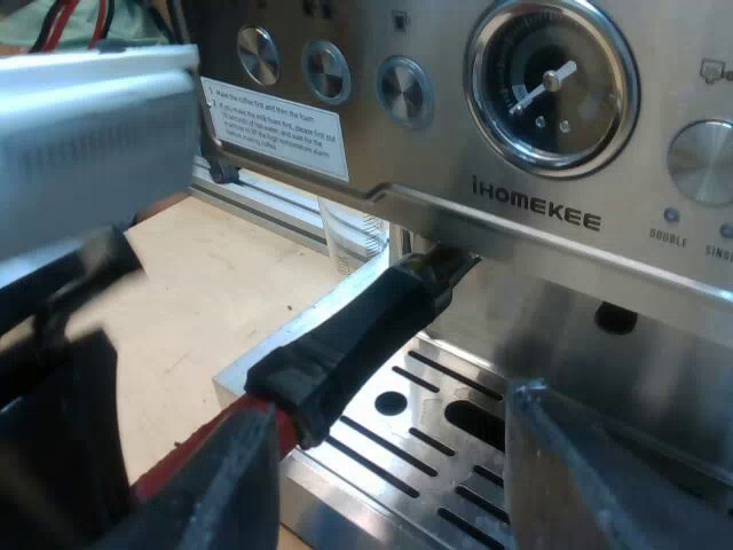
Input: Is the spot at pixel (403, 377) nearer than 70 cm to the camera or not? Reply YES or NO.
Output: YES.
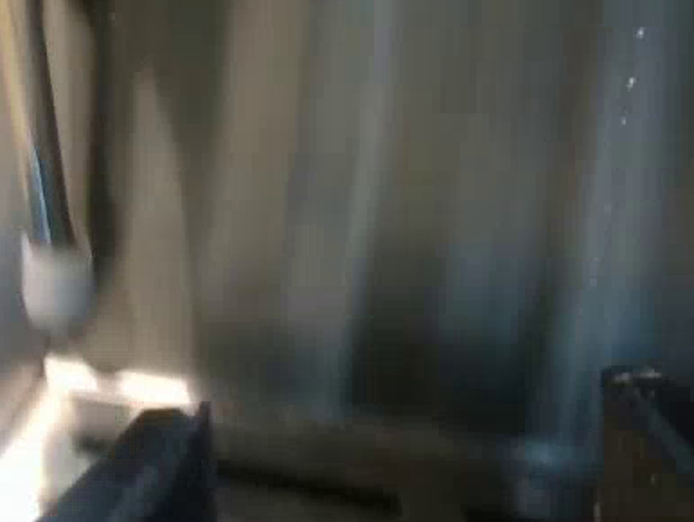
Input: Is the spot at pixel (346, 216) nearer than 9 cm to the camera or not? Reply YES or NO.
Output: NO.
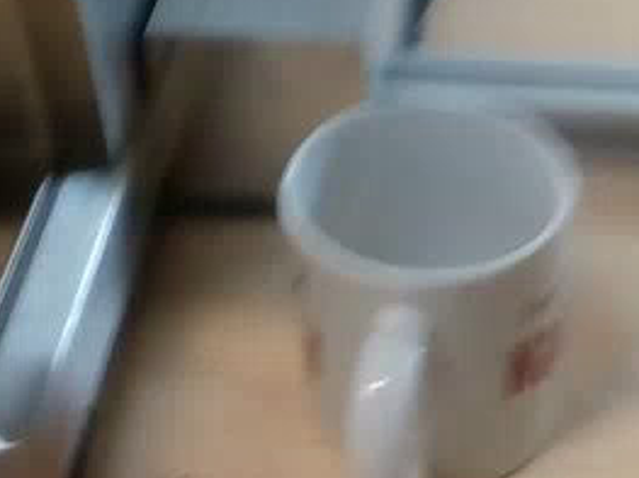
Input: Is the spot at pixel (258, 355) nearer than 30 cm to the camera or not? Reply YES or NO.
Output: NO.
